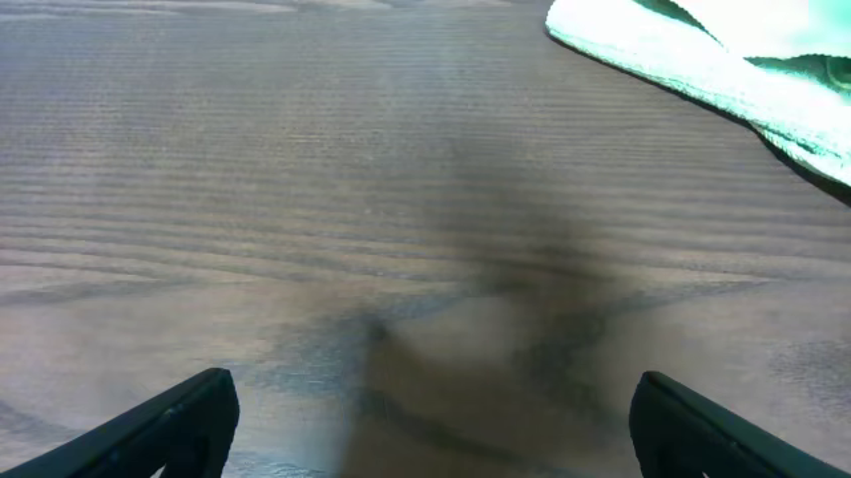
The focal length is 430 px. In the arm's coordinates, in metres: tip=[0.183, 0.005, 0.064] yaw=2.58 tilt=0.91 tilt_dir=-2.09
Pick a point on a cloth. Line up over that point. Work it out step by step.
Cloth: at (704, 67)
Where the gripper would land: (434, 417)
Offset right in the image ~ 0.141 m
Offset up in the image ~ 0.172 m
Image right, in the arm's axes = (cos(yaw), sin(yaw)) = (cos(2.58), sin(2.58)) = (-0.846, 0.533)
Image up, in the arm's axes = (-sin(yaw), cos(yaw)) = (-0.533, -0.846)
Move = offset right * image right + offset up * image up = 0.141 * (-0.846, 0.533) + 0.172 * (-0.533, -0.846) = (-0.211, -0.070) m
Target = tip + move = (0.183, 0.005) + (-0.211, -0.070) = (-0.028, -0.065) m
Distance to move = sqrt((-0.211)**2 + (-0.070)**2) = 0.222 m
Lined up before moving (within 0.02 m)? 0.222 >= 0.02, so no
